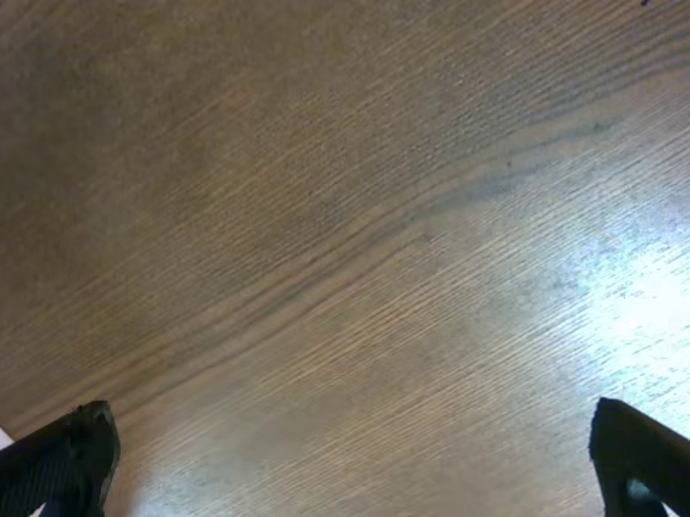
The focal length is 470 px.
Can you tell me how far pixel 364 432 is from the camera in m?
0.248

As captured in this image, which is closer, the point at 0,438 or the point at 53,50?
the point at 53,50

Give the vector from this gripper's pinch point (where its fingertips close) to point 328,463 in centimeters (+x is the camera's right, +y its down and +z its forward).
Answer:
(-0.8, 7.6, 15.7)

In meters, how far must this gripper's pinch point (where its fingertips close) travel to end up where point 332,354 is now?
0.142

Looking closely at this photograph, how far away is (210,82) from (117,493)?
0.732 feet

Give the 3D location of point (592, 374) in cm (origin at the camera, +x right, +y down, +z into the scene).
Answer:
(12.9, 6.0, 24.2)

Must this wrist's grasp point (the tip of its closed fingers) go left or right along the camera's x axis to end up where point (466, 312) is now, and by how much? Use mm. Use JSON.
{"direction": "right", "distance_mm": 61}

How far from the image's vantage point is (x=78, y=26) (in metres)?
0.194

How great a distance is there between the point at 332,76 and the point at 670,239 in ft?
0.585

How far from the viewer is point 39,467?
0.235ft

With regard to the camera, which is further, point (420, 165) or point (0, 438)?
point (0, 438)

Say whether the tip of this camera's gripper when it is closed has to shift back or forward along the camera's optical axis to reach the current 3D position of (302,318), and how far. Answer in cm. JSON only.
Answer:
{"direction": "forward", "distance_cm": 13.5}

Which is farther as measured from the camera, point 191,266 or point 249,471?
point 249,471

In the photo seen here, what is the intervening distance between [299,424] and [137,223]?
130 millimetres

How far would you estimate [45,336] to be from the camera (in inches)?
9.04

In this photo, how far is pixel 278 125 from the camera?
0.678 ft

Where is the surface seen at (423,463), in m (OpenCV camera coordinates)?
(0.043, 0.111, 0.254)

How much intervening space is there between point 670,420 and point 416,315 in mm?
153

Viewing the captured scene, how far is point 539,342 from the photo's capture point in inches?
9.32

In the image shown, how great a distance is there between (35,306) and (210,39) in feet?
0.502

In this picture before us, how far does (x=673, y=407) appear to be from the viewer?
0.815 feet

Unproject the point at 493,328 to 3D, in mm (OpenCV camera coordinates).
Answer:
(75, 35, 234)

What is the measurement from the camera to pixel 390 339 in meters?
0.234

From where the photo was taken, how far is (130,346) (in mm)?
232
